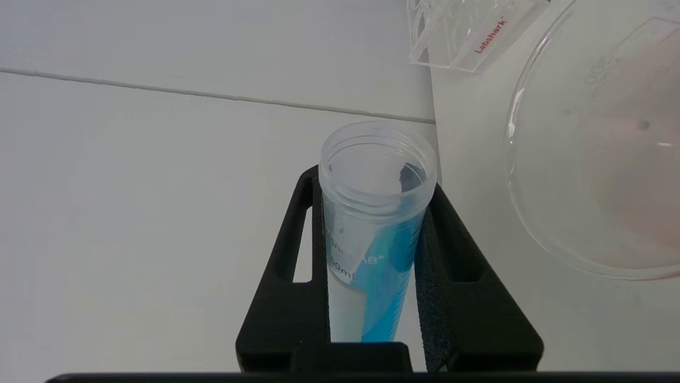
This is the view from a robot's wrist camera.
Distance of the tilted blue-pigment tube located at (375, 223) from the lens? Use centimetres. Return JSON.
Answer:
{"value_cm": 9.6}
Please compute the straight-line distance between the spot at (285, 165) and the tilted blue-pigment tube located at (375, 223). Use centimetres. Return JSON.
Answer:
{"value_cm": 28.1}
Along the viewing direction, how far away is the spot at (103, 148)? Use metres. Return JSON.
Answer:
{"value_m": 0.338}
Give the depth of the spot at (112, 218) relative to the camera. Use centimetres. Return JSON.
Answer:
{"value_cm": 31.9}
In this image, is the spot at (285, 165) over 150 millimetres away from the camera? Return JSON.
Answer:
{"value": true}
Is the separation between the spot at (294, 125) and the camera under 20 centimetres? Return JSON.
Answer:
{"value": false}
